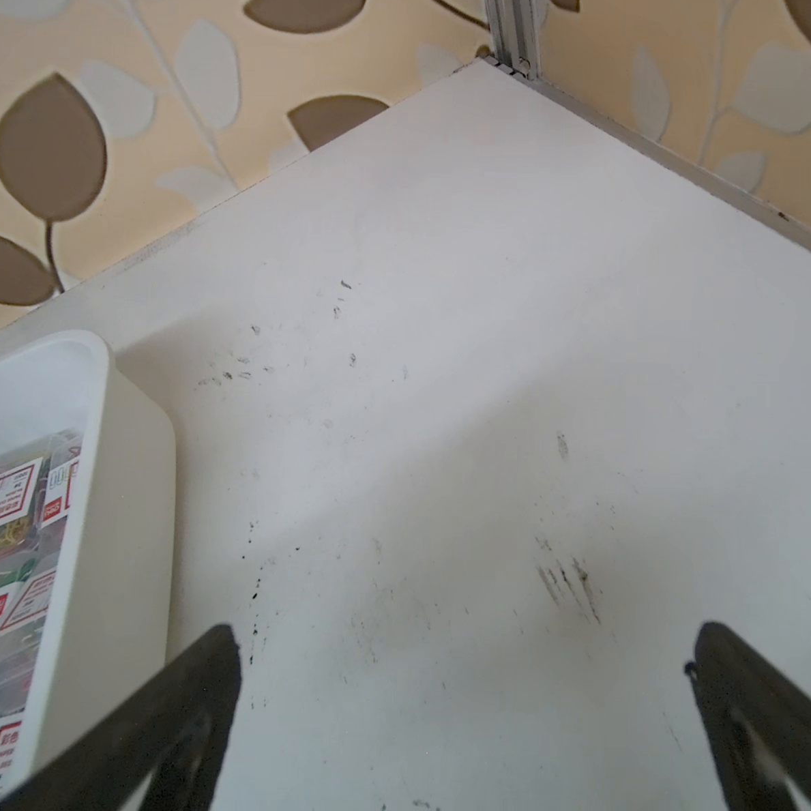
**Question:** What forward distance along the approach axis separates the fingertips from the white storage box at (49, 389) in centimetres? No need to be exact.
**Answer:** 18 cm.

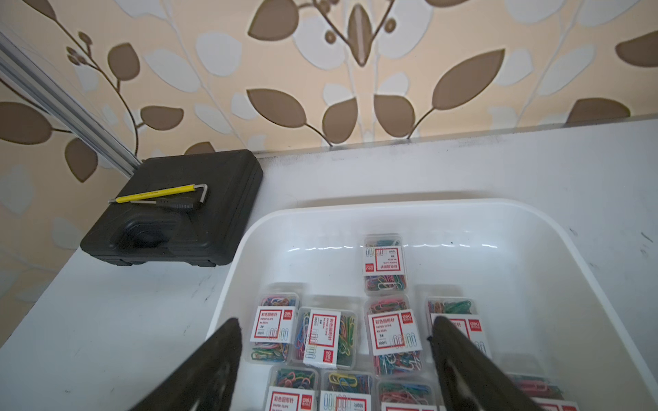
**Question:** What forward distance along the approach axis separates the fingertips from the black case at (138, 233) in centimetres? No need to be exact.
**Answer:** 25 cm.

